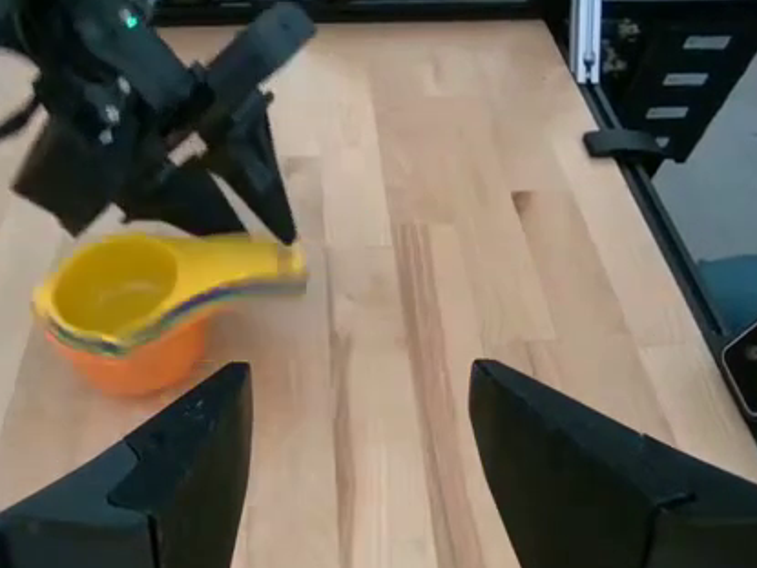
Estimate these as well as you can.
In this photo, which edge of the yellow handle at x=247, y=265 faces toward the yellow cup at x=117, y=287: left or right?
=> left
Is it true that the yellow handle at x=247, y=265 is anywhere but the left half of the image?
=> no
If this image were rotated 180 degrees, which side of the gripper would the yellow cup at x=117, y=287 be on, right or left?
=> right
